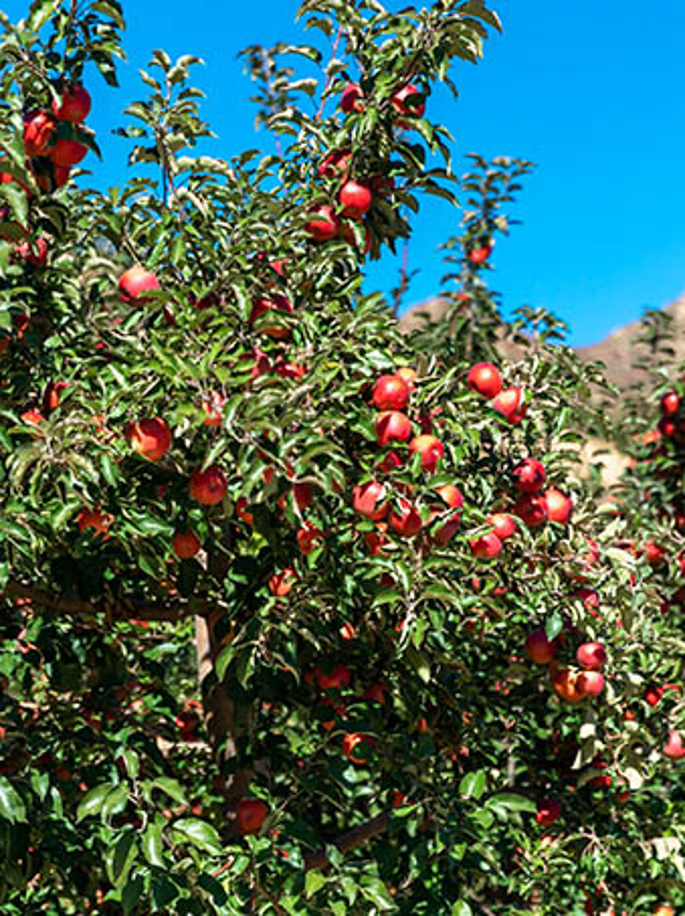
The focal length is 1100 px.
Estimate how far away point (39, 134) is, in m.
2.93
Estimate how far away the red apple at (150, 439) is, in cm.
274.2
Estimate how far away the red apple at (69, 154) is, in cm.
295.1
